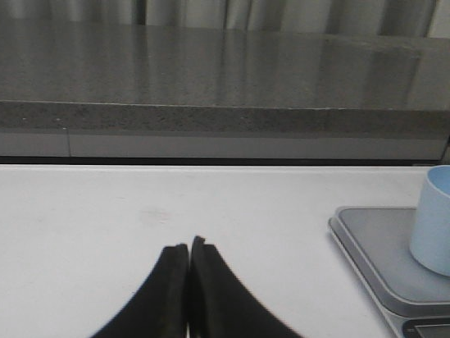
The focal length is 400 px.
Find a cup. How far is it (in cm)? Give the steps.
Location: (430, 234)
Edge pixels: (429, 169), (429, 269)
Apparent size = 269 − 169 = 100 px
True size ≈ 9.2 cm
Distance = focal length × true size / apparent size = 400 × 9.2 / 100 = 36.8 cm
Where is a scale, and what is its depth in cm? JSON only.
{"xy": [411, 294], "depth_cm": 35.2}
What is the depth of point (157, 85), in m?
0.605
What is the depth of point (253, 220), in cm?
48.7
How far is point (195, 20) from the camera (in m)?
1.058
